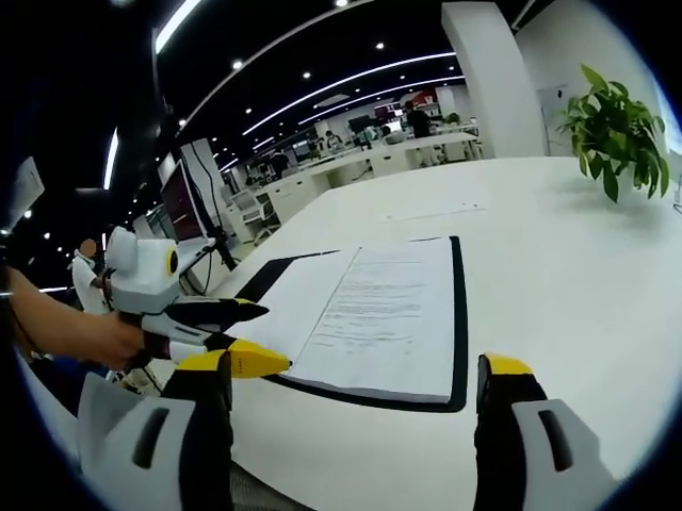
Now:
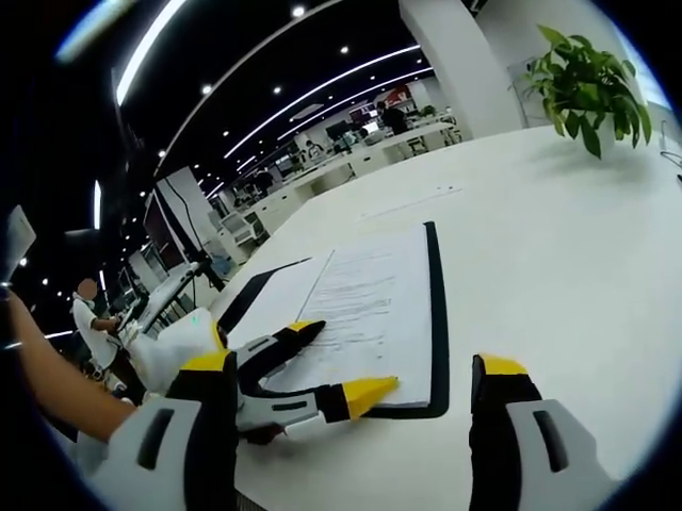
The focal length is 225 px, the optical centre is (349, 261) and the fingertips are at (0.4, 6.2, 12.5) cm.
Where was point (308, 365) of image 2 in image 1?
[337, 356]
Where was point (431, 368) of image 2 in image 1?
[452, 369]
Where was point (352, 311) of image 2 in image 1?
[380, 309]
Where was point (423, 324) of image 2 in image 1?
[448, 331]
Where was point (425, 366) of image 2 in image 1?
[448, 367]
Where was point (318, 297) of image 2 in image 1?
[345, 292]
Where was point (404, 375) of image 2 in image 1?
[429, 373]
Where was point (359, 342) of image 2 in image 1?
[389, 340]
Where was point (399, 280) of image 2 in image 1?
[426, 288]
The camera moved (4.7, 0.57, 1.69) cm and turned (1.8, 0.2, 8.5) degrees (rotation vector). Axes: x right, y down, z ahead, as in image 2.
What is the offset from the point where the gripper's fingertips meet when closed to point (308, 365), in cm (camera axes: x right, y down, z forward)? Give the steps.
Same point in image 1: (337, 356)
Lens distortion: too large to triangulate
Depth by eye ≈ 22.6 cm
Right of the camera ≈ -4.5 cm
Down from the camera ≈ 11.5 cm
Offset = (right, down, depth) − fingertips = (-4.5, 11.5, 22.6) − (0.4, 6.2, 12.5) = (-4.9, 5.3, 10.1) cm
If I closed now, would that point be between the fingertips? no
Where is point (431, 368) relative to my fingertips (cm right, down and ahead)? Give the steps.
Same point in image 1: (452, 369)
Lens distortion: too large to triangulate
Depth by eye ≈ 16.4 cm
Right of the camera ≈ 6.8 cm
Down from the camera ≈ 9.0 cm
Offset = (right, down, depth) − fingertips = (6.8, 9.0, 16.4) − (0.4, 6.2, 12.5) = (6.4, 2.8, 3.9) cm
If I closed now, would that point be between the fingertips? no
